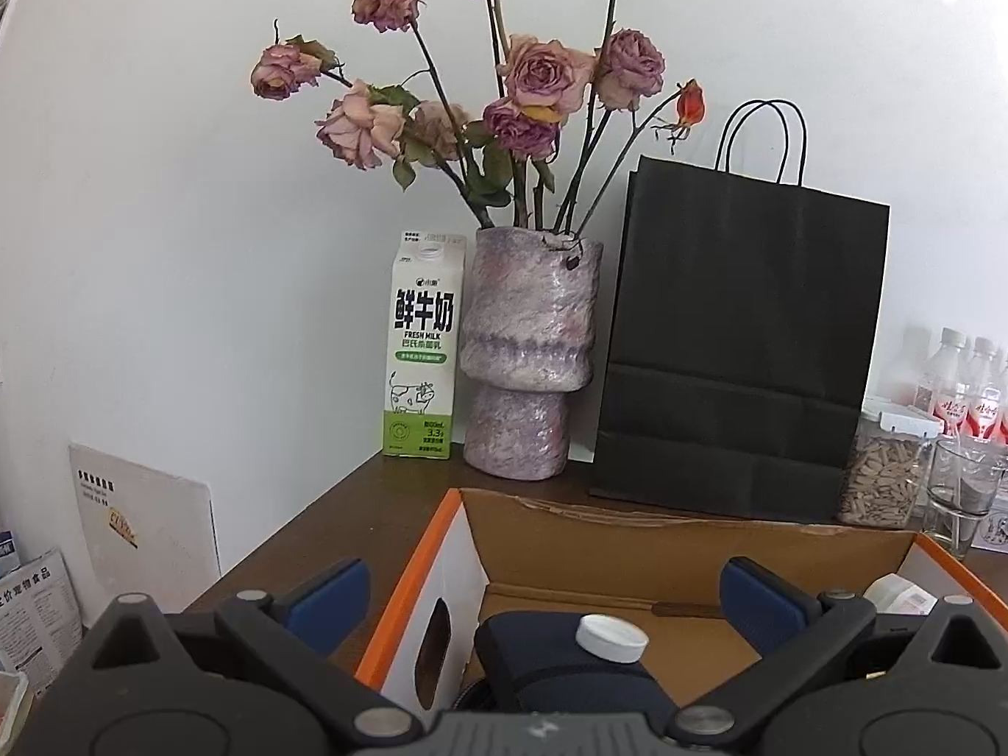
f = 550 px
Prompt: Comparing closeness to the camera, which of these claims is a mistake: the white bottle at pixel column 945, row 390 is nearer or the white cap at pixel column 613, row 640 is nearer?
Response: the white bottle is nearer

Prompt: Would the black bag at pixel column 748, row 287 be on the left or right hand side of a person facing the camera head-on?
Response: left

Prompt: When shrinking the frame from the left edge only, which survives the crop longest, the white cap at pixel column 613, row 640 or the white bottle at pixel column 945, row 390?
Response: the white bottle

Prompt: With the camera turning leftward, would whatever is at the centre of the current view leave the shot earlier or later than the white bottle at pixel column 945, row 390?
Response: later

Prompt: If two balls were rolled at equal speed straight from the camera, one to the white bottle at pixel column 945, row 390 and one to the white cap at pixel column 613, row 640, which object would be hit first, the white cap at pixel column 613, row 640 or the white bottle at pixel column 945, row 390?
Response: the white cap

Prompt: Would cropping away the left half of this picture keep the black bag at pixel column 748, row 287 in view?
Response: yes

